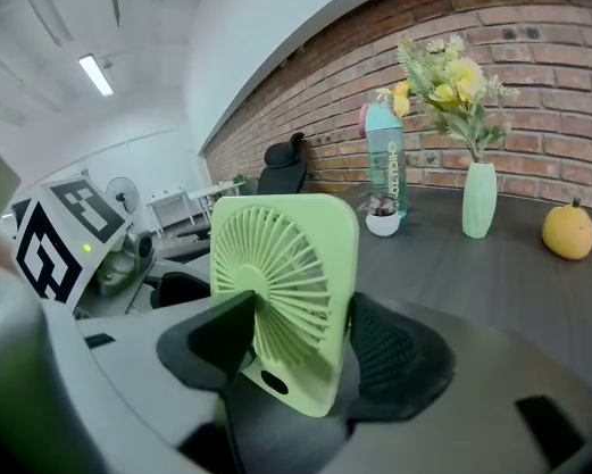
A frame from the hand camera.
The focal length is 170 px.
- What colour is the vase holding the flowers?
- Pale green
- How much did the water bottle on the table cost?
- I can't tell the bottle's price from the photo.
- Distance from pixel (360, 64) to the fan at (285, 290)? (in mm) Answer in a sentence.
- A straight line from the fan at (285, 290) to pixel (360, 64) would be 748 mm long.
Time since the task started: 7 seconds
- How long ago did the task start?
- 7 seconds ago
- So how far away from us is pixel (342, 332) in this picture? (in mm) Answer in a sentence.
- Relative to the camera, pixel (342, 332) sits at a depth of 85 mm.
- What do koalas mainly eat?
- Koalas mainly eat eucalyptus leaves.
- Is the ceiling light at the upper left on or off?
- The ceiling light is on.
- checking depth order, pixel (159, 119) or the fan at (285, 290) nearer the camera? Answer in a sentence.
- Pixel (159, 119) and the fan at (285, 290) differ in depth, and the closer of them is the fan at (285, 290).
